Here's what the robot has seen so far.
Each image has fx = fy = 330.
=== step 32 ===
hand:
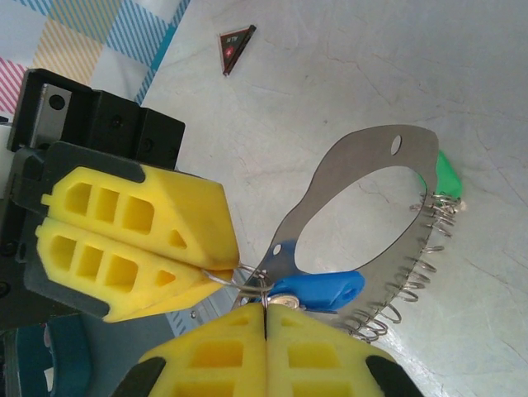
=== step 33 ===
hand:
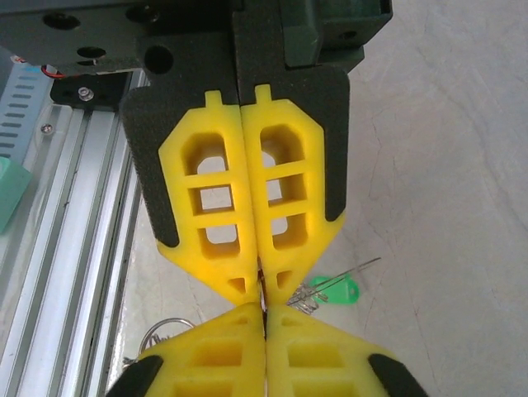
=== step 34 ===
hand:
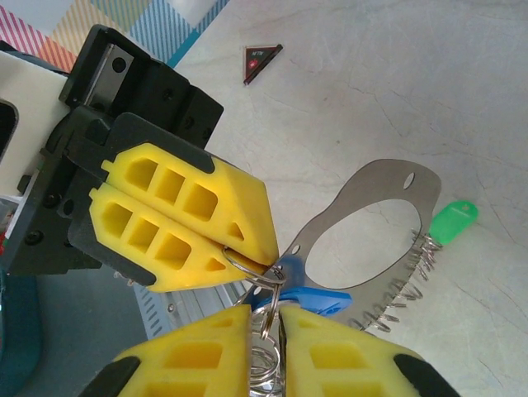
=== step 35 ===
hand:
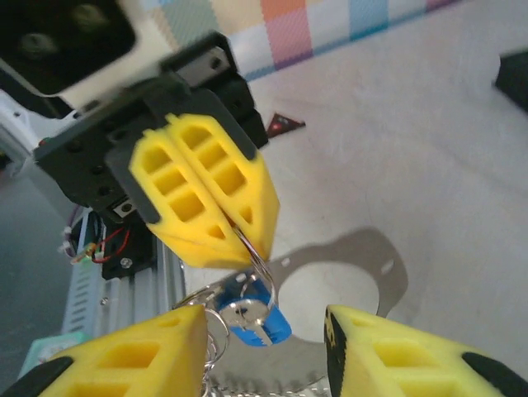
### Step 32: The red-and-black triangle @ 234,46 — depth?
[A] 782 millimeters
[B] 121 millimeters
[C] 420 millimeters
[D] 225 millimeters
[C] 420 millimeters

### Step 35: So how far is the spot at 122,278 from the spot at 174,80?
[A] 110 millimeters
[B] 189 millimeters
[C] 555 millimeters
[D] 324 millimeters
[D] 324 millimeters

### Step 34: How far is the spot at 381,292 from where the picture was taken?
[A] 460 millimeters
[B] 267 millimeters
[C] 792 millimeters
[B] 267 millimeters

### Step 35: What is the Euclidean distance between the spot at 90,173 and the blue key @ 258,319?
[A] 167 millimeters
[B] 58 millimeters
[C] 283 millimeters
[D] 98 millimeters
[D] 98 millimeters

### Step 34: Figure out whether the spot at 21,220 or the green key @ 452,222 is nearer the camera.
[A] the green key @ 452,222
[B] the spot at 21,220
[B] the spot at 21,220

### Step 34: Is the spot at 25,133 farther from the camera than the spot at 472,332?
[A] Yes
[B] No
[B] No

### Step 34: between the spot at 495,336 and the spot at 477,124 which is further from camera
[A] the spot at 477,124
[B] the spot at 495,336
[A] the spot at 477,124

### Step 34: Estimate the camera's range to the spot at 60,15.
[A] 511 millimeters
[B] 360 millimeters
[A] 511 millimeters

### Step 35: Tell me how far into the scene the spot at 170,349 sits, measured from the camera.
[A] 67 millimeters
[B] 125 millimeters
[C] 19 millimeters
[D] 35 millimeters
[A] 67 millimeters

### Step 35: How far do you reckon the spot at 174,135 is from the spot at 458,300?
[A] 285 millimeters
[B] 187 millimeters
[A] 285 millimeters

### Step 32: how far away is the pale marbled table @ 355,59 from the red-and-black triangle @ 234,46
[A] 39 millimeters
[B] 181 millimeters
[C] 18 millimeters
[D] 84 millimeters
[B] 181 millimeters

